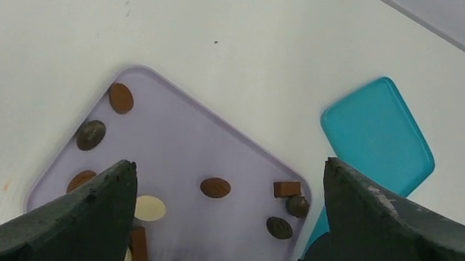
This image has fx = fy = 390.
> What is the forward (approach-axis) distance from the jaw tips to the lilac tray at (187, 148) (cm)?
20
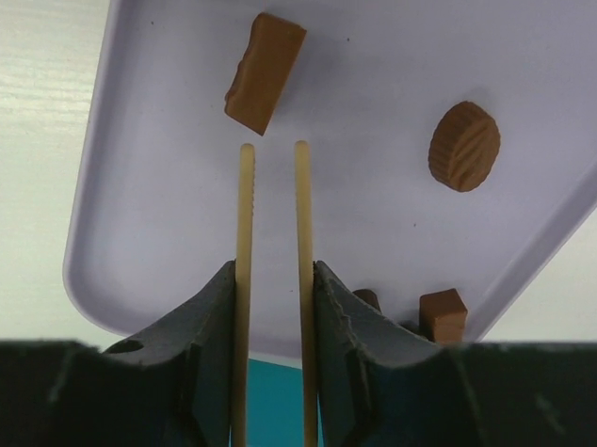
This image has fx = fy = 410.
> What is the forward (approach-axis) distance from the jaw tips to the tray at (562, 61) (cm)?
7
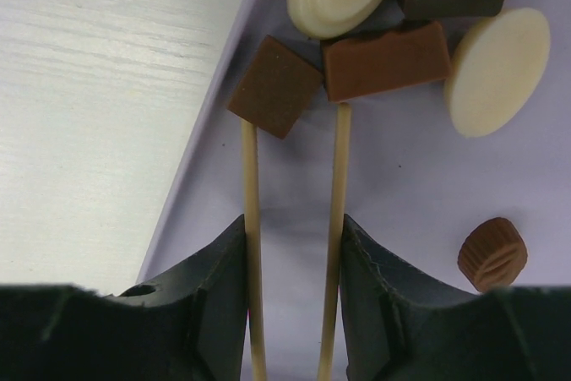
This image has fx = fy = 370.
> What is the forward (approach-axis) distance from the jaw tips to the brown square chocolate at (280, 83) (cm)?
1
